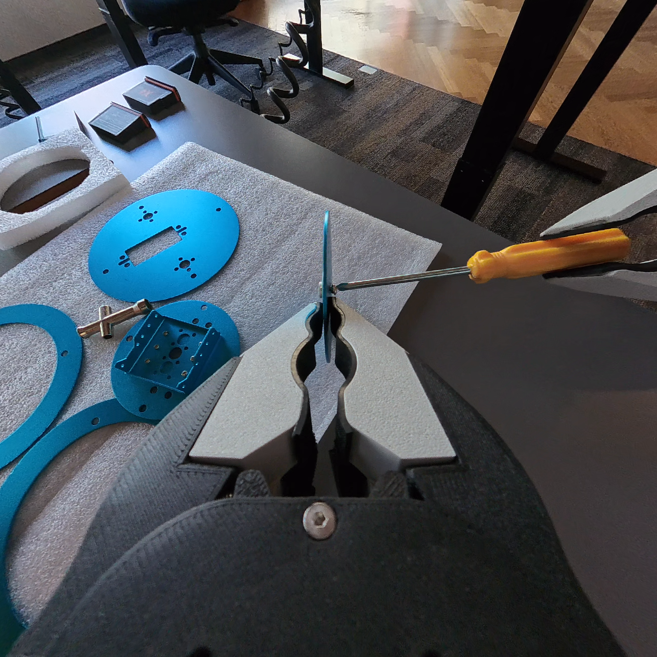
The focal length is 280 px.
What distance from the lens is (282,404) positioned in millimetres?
78

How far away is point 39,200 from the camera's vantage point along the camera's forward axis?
26.5 cm

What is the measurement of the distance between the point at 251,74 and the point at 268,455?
2.455 meters

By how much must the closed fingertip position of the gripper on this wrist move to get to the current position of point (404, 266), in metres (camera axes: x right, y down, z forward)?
(0.057, -0.032, 0.052)

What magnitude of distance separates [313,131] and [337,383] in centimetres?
174.6

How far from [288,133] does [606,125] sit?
2.067m

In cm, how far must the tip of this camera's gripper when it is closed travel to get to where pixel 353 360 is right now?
6.4

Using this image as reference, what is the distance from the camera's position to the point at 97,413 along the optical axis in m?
0.163

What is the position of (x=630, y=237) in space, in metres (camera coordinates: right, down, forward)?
(1.221, -0.368, 1.113)

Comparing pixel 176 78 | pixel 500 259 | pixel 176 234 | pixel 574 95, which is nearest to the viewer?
pixel 500 259

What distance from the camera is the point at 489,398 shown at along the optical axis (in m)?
0.163

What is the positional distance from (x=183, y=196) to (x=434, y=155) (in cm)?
150.6

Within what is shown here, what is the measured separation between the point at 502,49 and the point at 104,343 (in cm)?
282.2

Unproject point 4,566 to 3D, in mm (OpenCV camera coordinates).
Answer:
(-156, 115, 133)

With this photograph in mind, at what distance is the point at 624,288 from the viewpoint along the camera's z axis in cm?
12.8

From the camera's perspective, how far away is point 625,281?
0.408 feet

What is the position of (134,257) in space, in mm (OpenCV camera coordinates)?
(-155, -57, 220)

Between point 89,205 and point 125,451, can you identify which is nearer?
point 125,451

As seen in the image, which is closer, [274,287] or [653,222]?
[274,287]

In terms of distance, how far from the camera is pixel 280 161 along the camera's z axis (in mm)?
271

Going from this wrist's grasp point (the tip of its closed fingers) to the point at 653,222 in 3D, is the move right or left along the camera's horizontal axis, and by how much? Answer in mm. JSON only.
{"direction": "right", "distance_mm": 1343}

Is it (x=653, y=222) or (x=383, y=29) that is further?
(x=383, y=29)

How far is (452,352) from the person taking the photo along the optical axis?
0.581 ft

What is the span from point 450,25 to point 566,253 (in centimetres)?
303.8

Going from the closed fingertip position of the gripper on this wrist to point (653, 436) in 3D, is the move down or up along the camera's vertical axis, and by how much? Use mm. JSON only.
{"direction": "down", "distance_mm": 73}

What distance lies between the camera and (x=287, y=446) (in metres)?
0.070

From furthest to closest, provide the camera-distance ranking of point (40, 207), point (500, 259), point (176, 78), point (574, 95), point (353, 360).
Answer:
point (574, 95) > point (176, 78) > point (40, 207) > point (500, 259) > point (353, 360)
